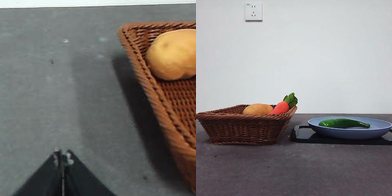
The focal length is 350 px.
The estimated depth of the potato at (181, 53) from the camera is 42 cm.
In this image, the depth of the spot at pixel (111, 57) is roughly 54 cm.
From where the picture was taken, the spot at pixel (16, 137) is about 36 cm away.
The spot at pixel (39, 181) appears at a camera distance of 10 cm.
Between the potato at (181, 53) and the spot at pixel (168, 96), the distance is 5 cm.
